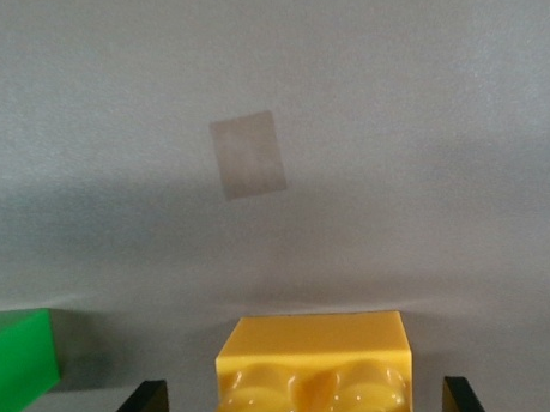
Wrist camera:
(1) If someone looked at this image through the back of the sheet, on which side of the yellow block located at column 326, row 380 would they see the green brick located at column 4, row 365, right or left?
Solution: right
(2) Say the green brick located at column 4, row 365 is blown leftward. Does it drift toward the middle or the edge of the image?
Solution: the edge
